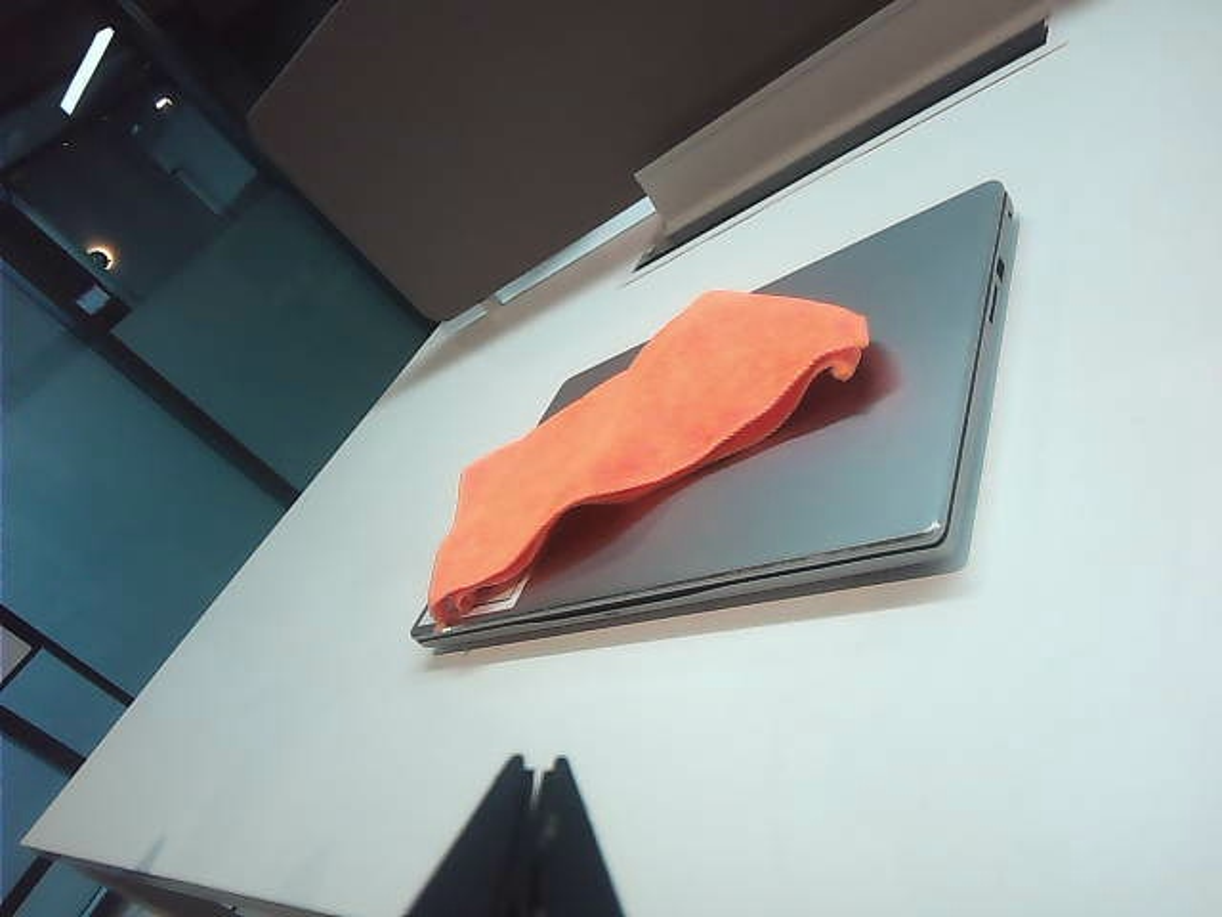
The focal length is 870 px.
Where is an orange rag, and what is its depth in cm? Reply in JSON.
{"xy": [728, 371], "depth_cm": 41.5}
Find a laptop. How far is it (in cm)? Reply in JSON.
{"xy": [854, 495], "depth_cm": 31.9}
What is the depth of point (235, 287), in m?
2.92
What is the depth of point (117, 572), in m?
2.51
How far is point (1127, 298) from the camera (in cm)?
32.8
